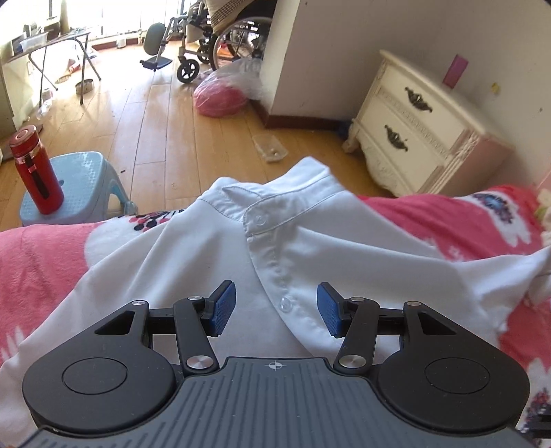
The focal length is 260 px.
Of point (171,150) and point (341,101), the lower depth value goes to point (171,150).
Relative to the camera, point (300,22) sits at a depth of 31 inches.
Depth-wise, of point (166,303) and point (352,172), the nearer is point (166,303).
Point (232,136) sits deeper in the scene than point (137,285), by 37 inches.
A string stretched from point (166,303) to point (171,150) would measure 38 inches.
In the real scene, point (341,101) and point (300,22) are separated by 18 inches, point to point.
